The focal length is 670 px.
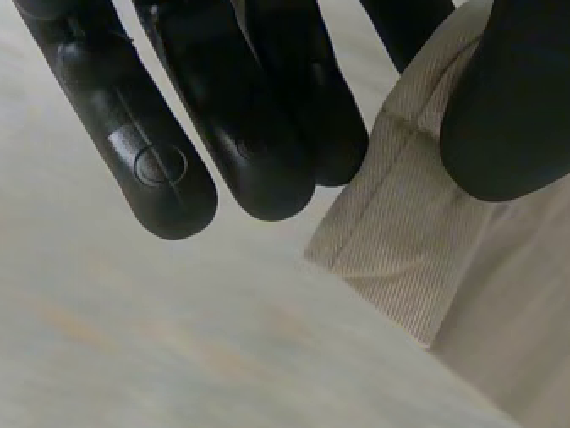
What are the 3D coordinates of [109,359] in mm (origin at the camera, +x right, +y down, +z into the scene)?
(-166, 139, 648)

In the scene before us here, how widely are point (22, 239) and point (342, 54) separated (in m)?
0.362

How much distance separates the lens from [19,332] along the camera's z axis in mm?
665

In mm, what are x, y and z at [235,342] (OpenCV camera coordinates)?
(-45, 121, 629)

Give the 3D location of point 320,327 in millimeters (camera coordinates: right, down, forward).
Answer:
(34, 106, 616)

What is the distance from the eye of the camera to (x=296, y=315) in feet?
2.041

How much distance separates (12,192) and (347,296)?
347mm

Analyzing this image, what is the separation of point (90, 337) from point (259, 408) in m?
0.177

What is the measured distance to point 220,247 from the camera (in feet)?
2.110

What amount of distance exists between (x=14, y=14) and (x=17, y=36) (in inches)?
0.96

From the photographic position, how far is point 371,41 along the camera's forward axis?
2.116ft

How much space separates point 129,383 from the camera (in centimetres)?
64.1

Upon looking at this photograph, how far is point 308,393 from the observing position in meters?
0.611

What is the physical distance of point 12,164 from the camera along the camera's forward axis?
0.687m

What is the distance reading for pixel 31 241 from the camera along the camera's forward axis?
67.5 cm

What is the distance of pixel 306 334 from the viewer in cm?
61.8
